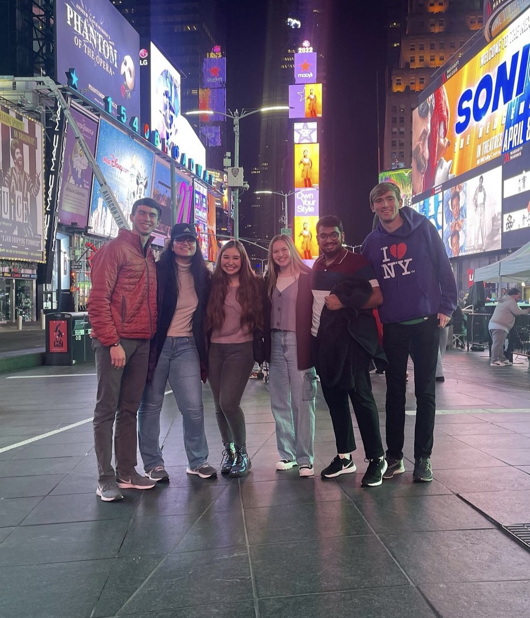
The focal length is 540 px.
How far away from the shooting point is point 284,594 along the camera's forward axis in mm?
2508

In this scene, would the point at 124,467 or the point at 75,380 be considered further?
the point at 75,380

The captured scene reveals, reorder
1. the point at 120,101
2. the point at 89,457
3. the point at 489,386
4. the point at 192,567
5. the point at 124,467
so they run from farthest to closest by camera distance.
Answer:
the point at 120,101, the point at 489,386, the point at 89,457, the point at 124,467, the point at 192,567

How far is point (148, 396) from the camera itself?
4.38 m

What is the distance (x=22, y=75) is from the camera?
36688mm

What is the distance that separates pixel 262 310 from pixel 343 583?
7.67 ft

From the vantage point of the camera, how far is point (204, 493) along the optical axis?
399cm

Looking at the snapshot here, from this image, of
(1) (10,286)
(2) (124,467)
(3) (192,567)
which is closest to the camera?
(3) (192,567)

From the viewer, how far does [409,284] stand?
165 inches

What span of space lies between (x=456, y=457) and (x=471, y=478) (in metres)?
0.58

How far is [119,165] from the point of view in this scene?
40062 millimetres

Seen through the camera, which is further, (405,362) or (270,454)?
(270,454)

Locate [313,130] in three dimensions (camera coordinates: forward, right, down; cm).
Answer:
(6000, 540, -1975)

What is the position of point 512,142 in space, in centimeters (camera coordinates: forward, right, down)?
(3036, 1389, -936)

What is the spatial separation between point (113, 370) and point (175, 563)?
159cm

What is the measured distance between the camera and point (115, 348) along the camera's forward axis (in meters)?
3.94

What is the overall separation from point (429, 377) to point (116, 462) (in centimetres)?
255

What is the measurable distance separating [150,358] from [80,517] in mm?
1251

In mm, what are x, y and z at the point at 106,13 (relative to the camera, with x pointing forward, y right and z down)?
(38594, -11322, -21026)

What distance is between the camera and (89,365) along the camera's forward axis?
13.5m

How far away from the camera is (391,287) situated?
14.0 ft

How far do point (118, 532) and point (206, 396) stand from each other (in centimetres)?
506
